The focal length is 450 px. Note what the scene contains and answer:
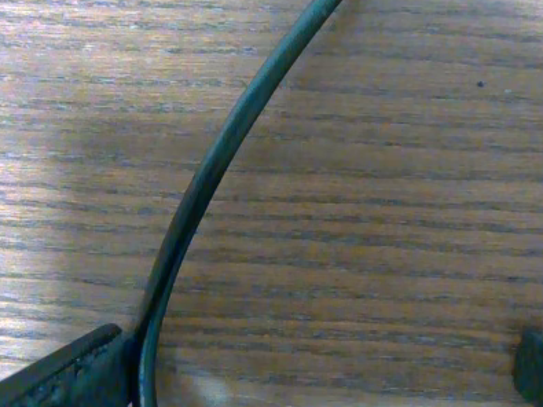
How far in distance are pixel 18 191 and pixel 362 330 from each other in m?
0.083

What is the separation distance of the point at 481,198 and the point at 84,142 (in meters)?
0.089

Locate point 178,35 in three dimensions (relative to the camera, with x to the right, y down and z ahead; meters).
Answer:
(-0.020, -0.038, 0.103)

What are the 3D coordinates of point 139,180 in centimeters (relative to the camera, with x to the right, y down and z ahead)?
(-2.9, -0.5, 10.4)

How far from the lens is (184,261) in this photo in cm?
10.3

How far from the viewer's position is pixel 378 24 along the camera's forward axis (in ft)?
0.313

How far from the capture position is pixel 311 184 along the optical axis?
98 mm

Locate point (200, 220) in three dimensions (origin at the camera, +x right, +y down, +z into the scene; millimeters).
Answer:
(-15, 4, 102)

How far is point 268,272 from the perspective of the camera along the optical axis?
0.100 m

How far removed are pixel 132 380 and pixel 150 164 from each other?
47mm

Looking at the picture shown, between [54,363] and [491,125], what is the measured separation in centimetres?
9.6

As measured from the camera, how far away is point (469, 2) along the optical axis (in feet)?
0.302

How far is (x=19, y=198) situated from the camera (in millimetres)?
109

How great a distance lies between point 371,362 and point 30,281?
7.8 cm

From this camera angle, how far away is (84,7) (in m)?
0.106

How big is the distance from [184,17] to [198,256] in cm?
5.3

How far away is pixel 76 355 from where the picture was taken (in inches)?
3.44

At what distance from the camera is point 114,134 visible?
105 mm
